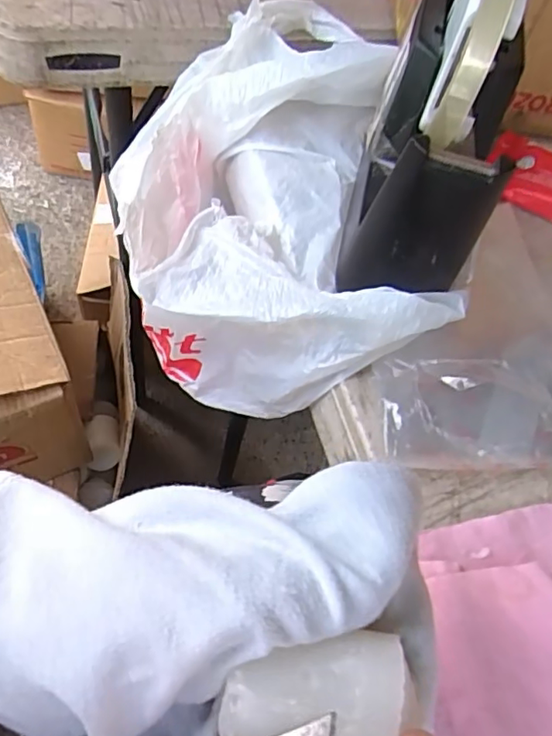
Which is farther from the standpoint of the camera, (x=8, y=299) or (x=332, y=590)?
(x=8, y=299)

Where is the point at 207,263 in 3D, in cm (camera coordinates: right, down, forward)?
(-3.9, -5.8, 31.4)

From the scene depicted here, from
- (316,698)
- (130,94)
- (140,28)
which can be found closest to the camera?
(316,698)

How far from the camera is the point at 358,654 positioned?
145 mm

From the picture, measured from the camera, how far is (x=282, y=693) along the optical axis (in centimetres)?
14.0

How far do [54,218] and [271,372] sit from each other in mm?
1137

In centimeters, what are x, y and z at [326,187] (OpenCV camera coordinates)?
(3.1, -11.3, 35.7)

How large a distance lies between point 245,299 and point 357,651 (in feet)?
0.615

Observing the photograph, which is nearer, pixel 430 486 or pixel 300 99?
pixel 430 486

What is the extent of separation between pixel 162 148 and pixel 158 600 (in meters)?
0.282

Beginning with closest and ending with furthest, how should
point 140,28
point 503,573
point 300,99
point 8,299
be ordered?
point 503,573 < point 300,99 < point 140,28 < point 8,299

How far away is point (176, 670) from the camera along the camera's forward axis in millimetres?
139

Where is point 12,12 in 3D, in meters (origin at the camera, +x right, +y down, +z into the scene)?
(-0.196, -0.264, 0.409)

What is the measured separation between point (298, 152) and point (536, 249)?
16.5 centimetres

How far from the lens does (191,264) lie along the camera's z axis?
1.024 ft

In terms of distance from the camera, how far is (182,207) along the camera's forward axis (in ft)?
1.257

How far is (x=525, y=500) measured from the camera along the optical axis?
278 millimetres

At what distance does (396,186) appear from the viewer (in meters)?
0.255

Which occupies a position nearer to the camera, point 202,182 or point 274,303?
point 274,303

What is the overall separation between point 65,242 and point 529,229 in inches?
42.94

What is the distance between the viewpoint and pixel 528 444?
28.6 cm

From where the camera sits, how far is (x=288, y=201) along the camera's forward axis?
1.151 ft

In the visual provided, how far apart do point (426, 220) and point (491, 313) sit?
0.082 metres
